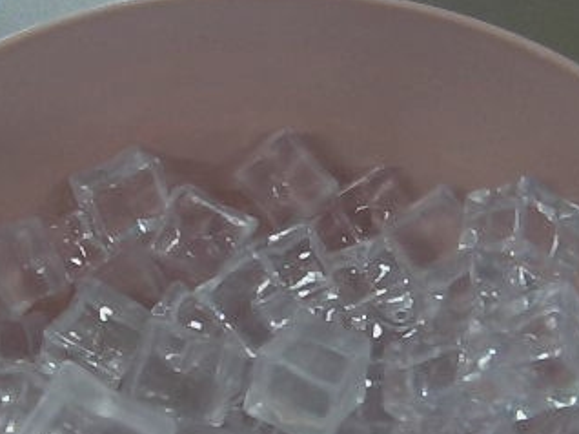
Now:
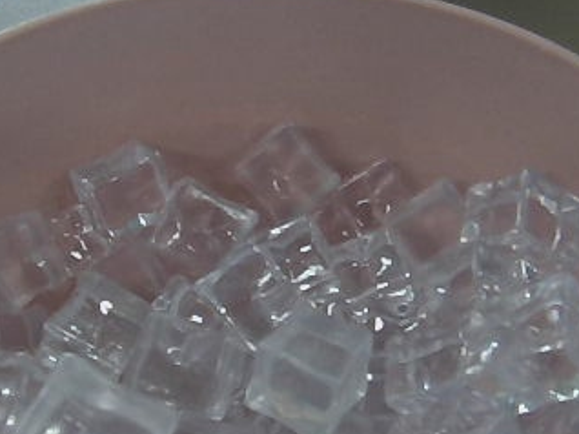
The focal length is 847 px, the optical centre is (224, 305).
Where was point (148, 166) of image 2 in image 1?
[147, 173]
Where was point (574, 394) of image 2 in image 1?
[571, 402]
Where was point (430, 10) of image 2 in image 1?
[428, 17]
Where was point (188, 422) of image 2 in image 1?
[187, 428]
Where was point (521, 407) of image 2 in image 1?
[519, 414]
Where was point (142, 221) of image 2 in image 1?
[142, 227]
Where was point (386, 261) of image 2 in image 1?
[385, 268]
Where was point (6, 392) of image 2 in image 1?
[6, 399]
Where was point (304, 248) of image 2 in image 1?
[303, 255]
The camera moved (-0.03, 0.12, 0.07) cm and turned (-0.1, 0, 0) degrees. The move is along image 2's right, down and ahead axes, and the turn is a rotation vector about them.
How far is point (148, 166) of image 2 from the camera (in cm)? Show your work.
Same point in image 1: (147, 173)
Lens distortion: small
With the camera's turn undone = (147, 173) rotated by (0.1, 0, 0) degrees = (147, 171)
Shift in y = 171 − 166 = 5 px, too small to triangulate
Estimated depth ≈ 25.0 cm
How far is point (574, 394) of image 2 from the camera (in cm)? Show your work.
Same point in image 1: (571, 402)
Lens distortion: small
With the camera's turn undone = (571, 402) rotated by (0.1, 0, 0) degrees = (571, 401)
Shift in y = 401 − 394 = 7 px, too small to triangulate
Estimated depth ≈ 19.0 cm
